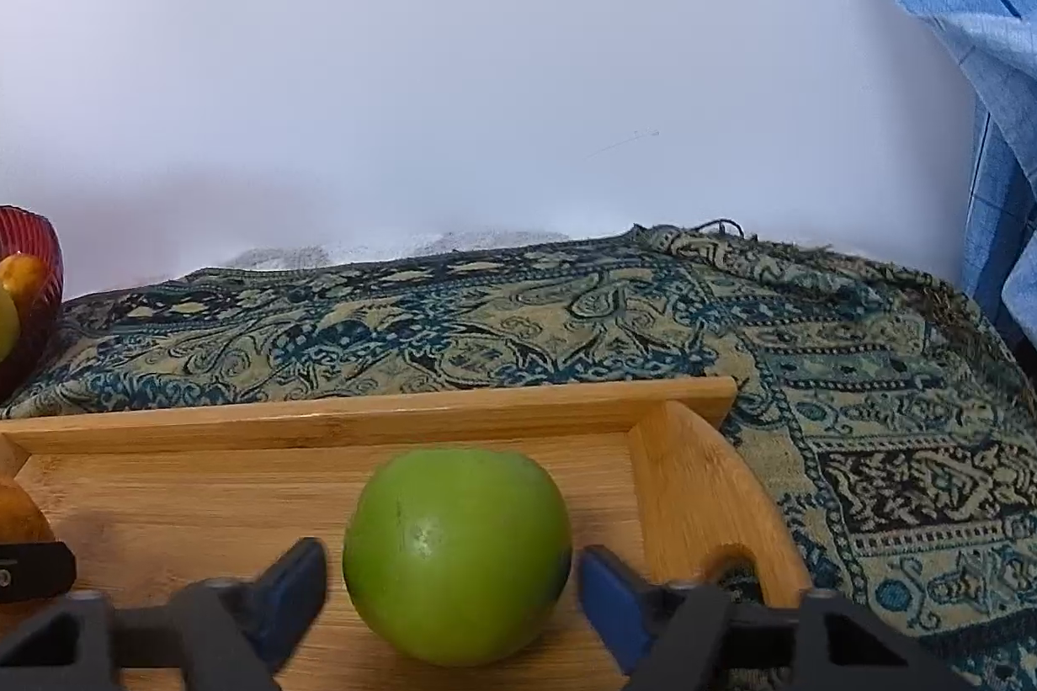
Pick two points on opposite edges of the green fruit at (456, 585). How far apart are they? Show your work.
Actual size ≈ 4.7 cm
Endpoints: (456, 448), (456, 665)
Size in the image = 665 − 448 = 217 px
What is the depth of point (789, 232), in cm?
46.8
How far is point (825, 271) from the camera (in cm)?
33.7
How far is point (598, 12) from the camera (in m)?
0.398
